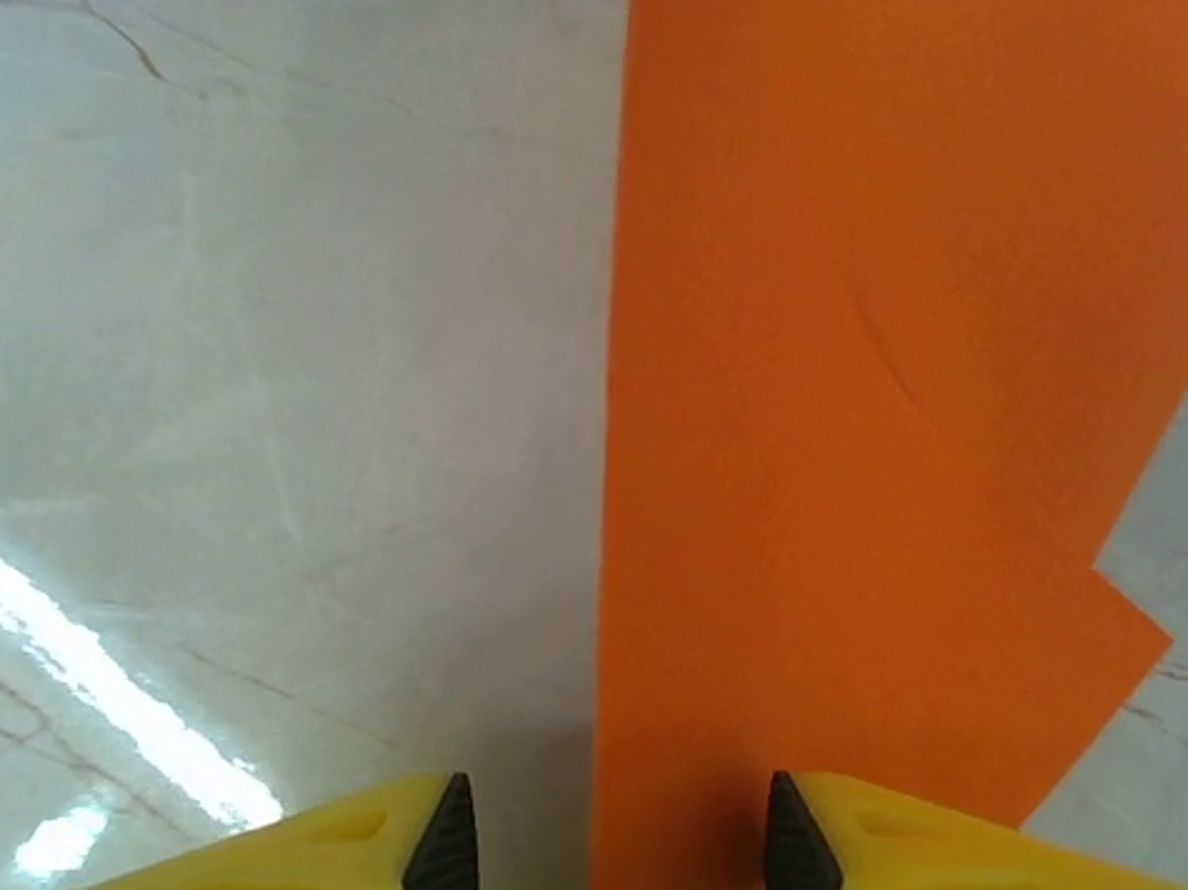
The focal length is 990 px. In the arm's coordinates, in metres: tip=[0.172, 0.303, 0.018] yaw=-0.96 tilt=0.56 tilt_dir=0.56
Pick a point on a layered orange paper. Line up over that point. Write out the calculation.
Layered orange paper: pixel (976, 113)
Going straight down, the gripper lands at: (618, 800)
Offset right in the image ≈ 0.039 m
Offset up in the image ≈ 0.074 m
Image right, in the arm's axes = (cos(yaw), sin(yaw)) = (cos(-0.96), sin(-0.96)) = (0.574, -0.819)
Image up, in the arm's axes = (-sin(yaw), cos(yaw)) = (0.819, 0.574)
Move = offset right * image right + offset up * image up = 0.039 * (0.574, -0.819) + 0.074 * (0.819, 0.574) = (0.083, 0.011) m
New position = tip + move = (0.172, 0.303) + (0.083, 0.011) = (0.255, 0.314) m
Length of the move = sqrt(0.083^2 + 0.011^2) = 0.084 m
Lined up before the move (within 0.02 m)? 0.084 >= 0.02, so no
